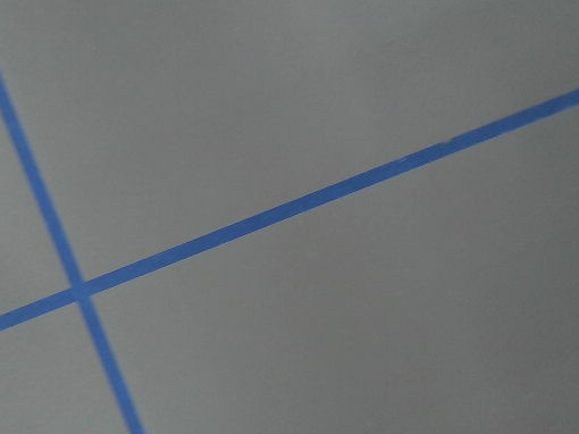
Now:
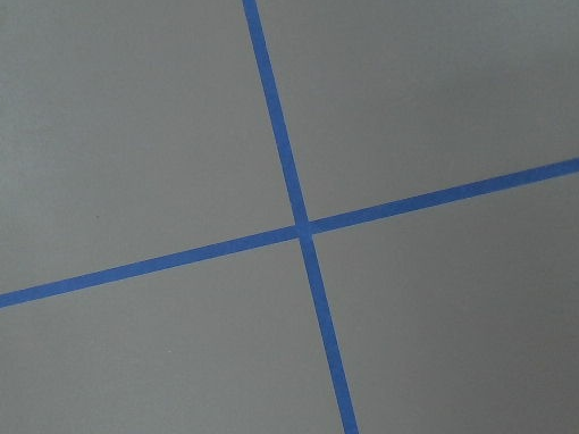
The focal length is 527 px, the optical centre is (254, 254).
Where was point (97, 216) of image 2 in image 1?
out of view
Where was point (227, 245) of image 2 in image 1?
[0, 321]
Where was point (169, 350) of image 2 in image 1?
out of view
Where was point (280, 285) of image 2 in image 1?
[64, 356]
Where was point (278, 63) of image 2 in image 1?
[27, 112]
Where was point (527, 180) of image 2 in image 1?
[306, 207]
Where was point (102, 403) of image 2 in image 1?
out of view
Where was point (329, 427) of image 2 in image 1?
out of view
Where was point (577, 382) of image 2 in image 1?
[383, 412]
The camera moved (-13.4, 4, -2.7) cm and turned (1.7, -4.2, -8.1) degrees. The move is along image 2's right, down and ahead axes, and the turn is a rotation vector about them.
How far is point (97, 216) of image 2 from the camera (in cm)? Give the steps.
Match in image 1: out of view, so can't triangulate
Depth ~ 41.2 cm
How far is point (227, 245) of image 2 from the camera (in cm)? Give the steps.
Match in image 1: (0, 321)
Lens distortion: small
Without the rotation = (0, 321) rotated by (-1.7, 4.2, 8.1) degrees = (38, 302)
Disparity in x = 38 - 227 = -189 px
Pixels from centre = 38 - 254 = -216 px
Depth = (focal length * move right - pixels from centre * move ahead) / disparity = (527 * (-13.4) - (-216) * (-2.7)) / (-189) = (-7061.8 - 583.2) / (-189) = -7645 / (-189) = 40.4 cm
